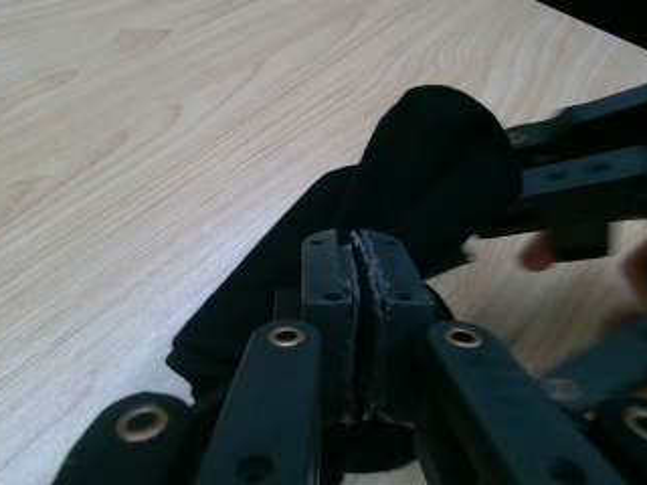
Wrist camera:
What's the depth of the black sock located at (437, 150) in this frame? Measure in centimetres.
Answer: 9.9 centimetres
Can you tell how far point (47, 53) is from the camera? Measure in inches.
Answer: 9.4 inches
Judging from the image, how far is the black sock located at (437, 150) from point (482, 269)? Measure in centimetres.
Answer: 11.7 centimetres
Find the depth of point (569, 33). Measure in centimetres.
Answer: 37.2 centimetres
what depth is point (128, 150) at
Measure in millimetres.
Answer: 206 millimetres
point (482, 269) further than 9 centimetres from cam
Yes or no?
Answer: yes
